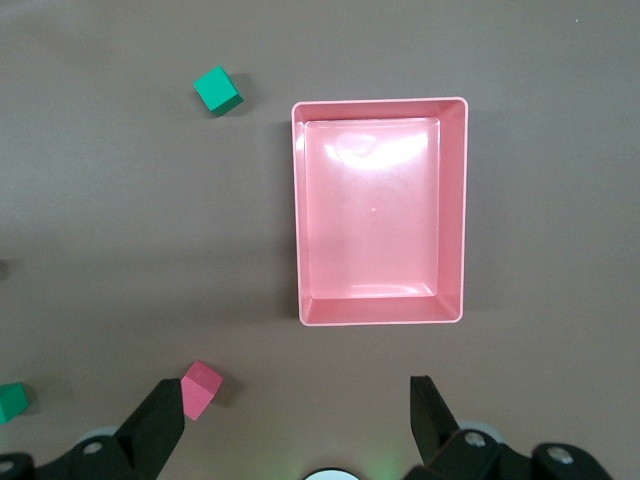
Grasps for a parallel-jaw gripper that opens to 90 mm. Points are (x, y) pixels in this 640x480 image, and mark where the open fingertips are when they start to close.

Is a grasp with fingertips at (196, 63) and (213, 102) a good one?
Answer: No

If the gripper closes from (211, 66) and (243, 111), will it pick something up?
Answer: Yes

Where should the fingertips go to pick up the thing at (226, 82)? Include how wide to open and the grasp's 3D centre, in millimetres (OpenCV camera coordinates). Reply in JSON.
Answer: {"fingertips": [[203, 105], [240, 80]], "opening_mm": 70, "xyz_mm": [-157, -232, 602]}

